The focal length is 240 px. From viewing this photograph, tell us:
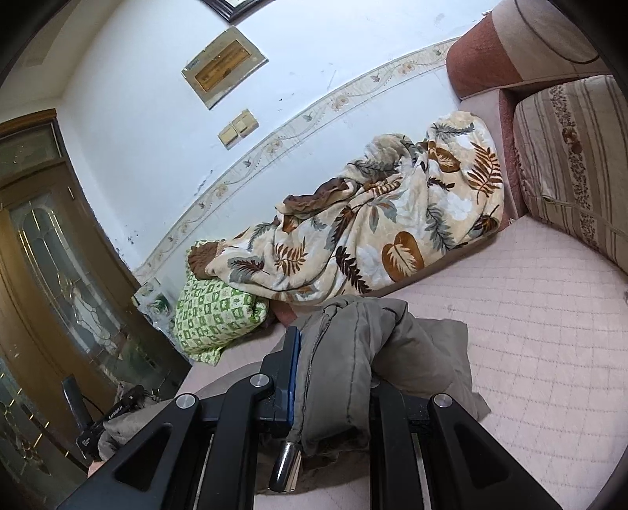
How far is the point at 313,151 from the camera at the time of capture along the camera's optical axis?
2.669ft

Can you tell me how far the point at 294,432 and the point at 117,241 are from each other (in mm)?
1604

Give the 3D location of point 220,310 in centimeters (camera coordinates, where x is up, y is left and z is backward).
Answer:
(-13.0, 28.9, -73.7)

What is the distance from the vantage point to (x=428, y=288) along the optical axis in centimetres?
53.8

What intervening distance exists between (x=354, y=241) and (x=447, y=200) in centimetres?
27.4

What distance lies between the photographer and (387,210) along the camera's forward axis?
0.602 meters

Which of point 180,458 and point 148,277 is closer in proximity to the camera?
point 180,458

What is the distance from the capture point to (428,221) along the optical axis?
20.53 inches

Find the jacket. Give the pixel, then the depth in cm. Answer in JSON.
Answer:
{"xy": [353, 365], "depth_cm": 7.4}

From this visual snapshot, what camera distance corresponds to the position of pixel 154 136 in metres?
0.862

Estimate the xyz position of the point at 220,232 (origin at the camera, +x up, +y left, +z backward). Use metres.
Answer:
(0.173, 0.408, -1.036)

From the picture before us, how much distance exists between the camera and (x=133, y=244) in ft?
3.897

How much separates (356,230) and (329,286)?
0.559 ft

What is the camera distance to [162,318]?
1.102m

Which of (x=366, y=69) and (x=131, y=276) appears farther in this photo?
(x=131, y=276)

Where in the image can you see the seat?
(530, 314)

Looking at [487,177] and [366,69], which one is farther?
[366,69]

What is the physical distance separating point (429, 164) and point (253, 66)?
0.762 meters

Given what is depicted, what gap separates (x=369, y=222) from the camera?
62.5 cm

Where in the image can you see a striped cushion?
(569, 157)
